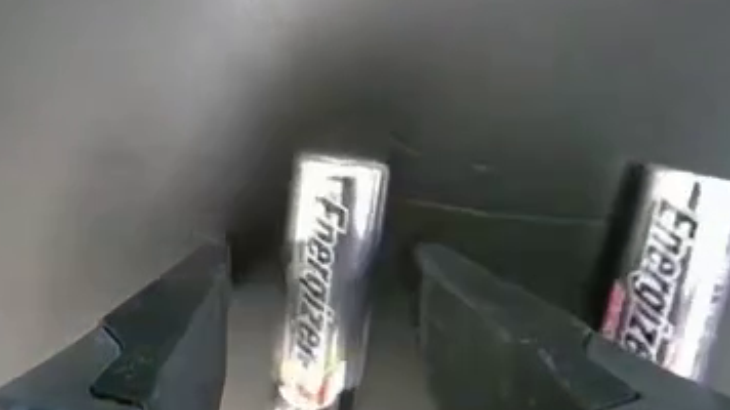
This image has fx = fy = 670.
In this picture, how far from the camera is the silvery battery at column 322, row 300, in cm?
10 centimeters

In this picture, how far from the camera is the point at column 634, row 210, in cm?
11 centimeters

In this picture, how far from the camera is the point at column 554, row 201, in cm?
10 centimeters

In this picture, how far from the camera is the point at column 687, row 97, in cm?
10 centimeters

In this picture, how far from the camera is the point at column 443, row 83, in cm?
10 centimeters

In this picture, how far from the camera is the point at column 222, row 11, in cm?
10 centimeters

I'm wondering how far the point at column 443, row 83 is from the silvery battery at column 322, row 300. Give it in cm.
4 centimeters

